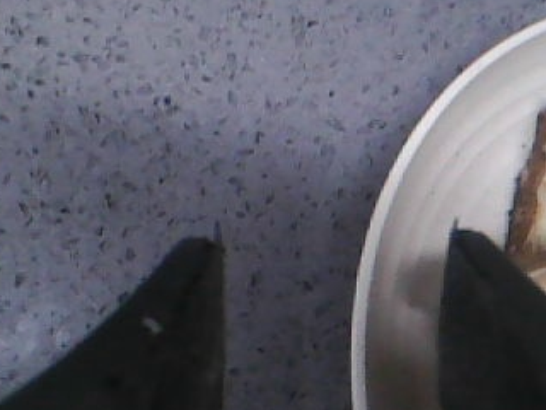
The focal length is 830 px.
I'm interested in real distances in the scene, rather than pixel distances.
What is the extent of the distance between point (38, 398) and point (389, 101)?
164 mm

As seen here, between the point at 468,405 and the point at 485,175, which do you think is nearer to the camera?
the point at 468,405

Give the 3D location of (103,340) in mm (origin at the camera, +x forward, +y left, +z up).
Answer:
(90, 17, -14)

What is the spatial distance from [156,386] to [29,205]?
13.2cm

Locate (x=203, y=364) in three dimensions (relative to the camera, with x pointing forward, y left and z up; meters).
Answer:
(0.106, 0.008, -0.019)

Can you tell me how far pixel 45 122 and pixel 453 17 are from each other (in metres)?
0.116

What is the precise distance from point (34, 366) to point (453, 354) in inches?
4.71

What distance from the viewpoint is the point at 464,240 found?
0.369 ft

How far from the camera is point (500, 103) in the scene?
0.221 metres

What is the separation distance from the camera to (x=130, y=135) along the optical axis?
215mm

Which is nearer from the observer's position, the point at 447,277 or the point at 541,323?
the point at 541,323

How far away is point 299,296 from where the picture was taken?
0.214m

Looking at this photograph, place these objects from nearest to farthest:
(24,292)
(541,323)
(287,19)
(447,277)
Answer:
(541,323) → (447,277) → (24,292) → (287,19)

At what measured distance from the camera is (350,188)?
0.222m

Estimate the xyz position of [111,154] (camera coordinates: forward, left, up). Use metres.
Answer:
(0.213, 0.040, 0.013)

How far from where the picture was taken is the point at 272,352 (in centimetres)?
21.0

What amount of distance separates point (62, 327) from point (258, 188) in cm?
5.6

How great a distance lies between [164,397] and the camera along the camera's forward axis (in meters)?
0.089

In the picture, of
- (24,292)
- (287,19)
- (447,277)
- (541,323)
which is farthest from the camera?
(287,19)

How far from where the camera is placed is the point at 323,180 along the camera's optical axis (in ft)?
0.726

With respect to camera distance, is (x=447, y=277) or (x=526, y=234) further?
(x=526, y=234)

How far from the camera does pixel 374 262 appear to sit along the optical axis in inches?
7.57

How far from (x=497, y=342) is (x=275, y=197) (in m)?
0.128
